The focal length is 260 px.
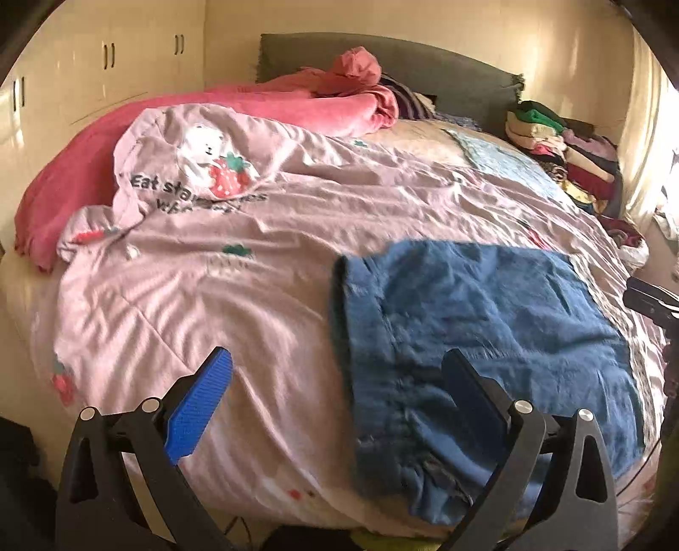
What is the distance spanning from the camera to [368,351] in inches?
7.65

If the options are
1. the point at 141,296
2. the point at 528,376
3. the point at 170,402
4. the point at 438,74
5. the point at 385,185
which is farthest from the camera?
the point at 438,74

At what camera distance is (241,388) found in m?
0.180

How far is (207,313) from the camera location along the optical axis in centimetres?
21.9

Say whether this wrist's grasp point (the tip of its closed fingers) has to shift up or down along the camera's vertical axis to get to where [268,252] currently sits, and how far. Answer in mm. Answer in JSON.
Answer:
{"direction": "up", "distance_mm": 65}

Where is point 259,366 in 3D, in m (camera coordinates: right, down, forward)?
(-0.062, 0.069, 0.192)

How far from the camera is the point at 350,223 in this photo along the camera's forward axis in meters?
0.327

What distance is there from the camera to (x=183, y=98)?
443 millimetres

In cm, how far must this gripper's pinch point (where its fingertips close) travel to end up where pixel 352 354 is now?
6.8

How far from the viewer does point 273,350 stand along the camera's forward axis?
7.91 inches

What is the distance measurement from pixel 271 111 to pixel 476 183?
527 millimetres

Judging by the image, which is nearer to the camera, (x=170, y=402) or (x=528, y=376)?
(x=170, y=402)

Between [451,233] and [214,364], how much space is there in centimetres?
34.9

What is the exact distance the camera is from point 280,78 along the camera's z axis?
1.342m

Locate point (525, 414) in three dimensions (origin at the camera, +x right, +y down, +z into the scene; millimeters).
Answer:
(57, 41, 56)

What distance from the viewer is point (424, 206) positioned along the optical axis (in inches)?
14.96

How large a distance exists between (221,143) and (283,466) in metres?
0.462

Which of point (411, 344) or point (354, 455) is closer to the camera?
point (354, 455)

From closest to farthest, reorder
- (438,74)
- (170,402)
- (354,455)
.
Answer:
(170,402), (354,455), (438,74)

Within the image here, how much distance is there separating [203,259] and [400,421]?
0.258 meters

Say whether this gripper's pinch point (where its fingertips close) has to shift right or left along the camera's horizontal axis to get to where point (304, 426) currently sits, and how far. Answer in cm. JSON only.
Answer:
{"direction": "left", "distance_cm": 2.3}

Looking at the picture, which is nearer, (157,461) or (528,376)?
(157,461)

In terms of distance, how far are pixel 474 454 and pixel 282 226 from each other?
304mm

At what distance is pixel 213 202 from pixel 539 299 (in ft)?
1.581

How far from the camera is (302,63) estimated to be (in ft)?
4.889

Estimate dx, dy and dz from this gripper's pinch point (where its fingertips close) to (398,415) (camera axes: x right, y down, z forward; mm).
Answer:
(42, 59, 29)

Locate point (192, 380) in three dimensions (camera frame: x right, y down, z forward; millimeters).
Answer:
(-52, 36, 77)
